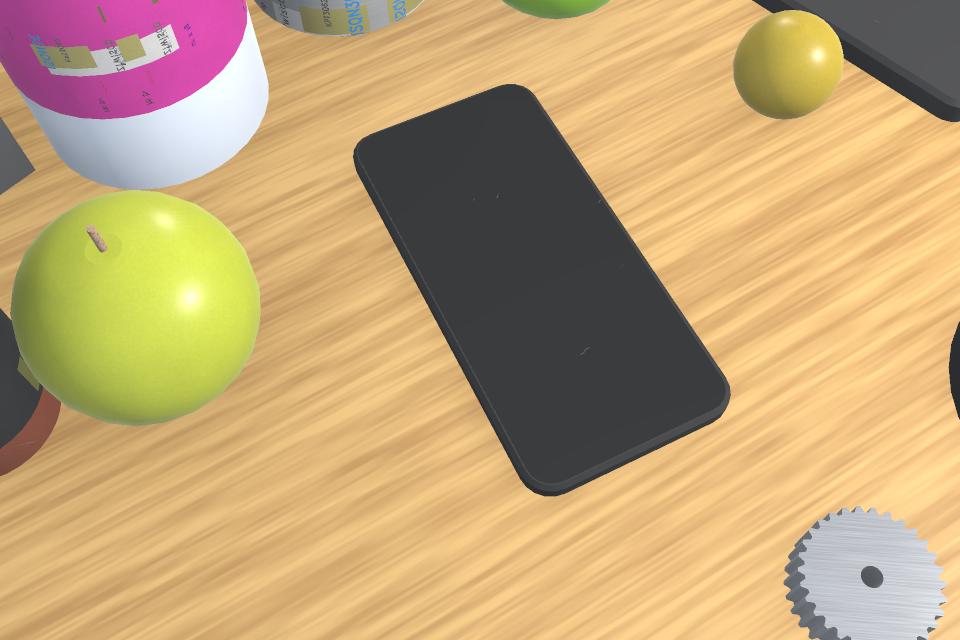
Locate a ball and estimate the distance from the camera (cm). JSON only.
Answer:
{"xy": [788, 64], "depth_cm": 35.0}

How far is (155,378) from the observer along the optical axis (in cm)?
27.7

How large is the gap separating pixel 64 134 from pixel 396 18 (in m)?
0.138

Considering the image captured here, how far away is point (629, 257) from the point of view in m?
0.341

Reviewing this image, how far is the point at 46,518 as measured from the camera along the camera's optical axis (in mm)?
306

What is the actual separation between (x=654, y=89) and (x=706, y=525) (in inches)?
7.01

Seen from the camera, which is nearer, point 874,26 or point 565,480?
point 565,480

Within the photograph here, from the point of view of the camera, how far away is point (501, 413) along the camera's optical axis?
313 mm

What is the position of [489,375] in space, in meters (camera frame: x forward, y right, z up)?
(0.320, 0.003, -0.018)

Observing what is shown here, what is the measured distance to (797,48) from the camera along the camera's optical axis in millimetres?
349

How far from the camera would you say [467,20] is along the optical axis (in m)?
0.409

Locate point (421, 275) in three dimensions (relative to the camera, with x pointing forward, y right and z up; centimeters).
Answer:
(33.9, -2.0, 1.5)

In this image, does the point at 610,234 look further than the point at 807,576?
Yes

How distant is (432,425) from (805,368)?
5.00 inches

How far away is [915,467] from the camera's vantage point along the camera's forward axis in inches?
12.27

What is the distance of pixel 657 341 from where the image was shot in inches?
12.80

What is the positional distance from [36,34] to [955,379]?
1.018 ft
